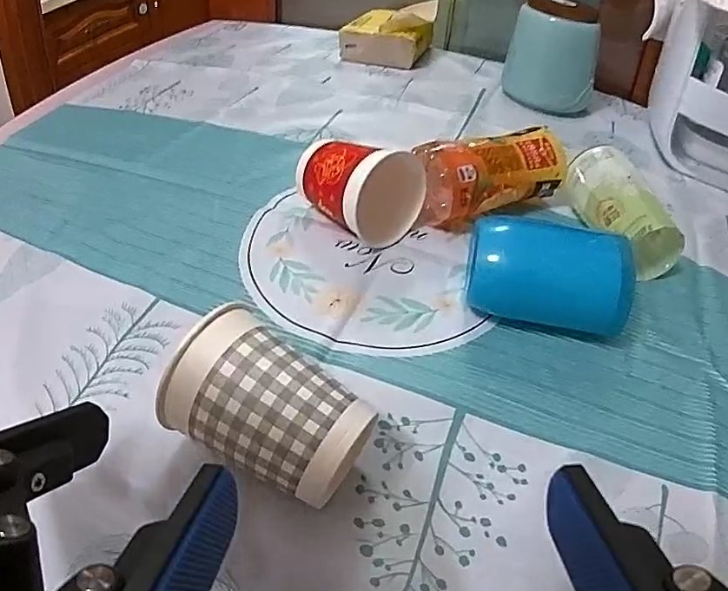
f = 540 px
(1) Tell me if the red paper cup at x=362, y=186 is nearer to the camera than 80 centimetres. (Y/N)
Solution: Y
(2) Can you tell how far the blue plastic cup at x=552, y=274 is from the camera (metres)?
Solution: 0.298 metres, roughly.
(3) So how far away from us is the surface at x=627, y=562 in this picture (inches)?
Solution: Estimated at 3.0 inches.
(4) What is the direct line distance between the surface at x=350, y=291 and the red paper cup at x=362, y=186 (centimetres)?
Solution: Estimated: 6.8 centimetres.
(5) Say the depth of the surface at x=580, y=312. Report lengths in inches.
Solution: Close to 11.8 inches.
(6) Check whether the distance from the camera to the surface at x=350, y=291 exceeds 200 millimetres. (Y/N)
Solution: Y
